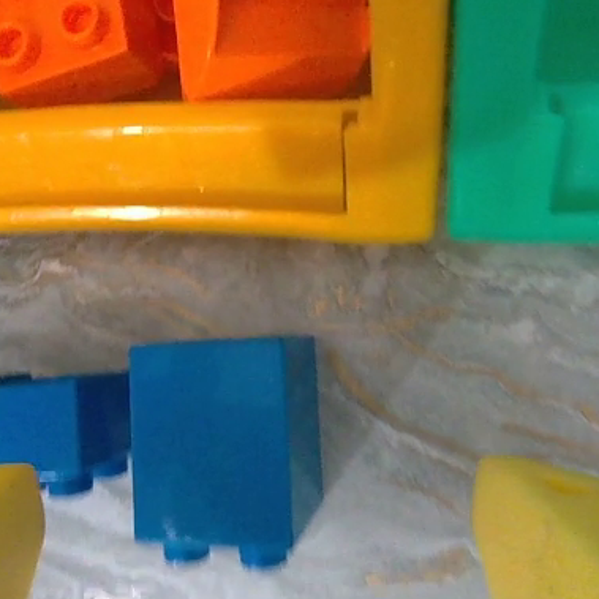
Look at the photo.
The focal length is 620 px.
Q: In a photo editor, should I drag the blue brick at (64, 425) right or left to bring it horizontally closer to the blue lego at (225, 410)? Answer in JSON.
A: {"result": "right"}
Q: When the blue lego at (225, 410) is spotted after the blue brick at (64, 425) during a straight side-to-side glance across the photo, toward which side, left or right, is the glance moving? Answer in JSON.
A: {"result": "right"}
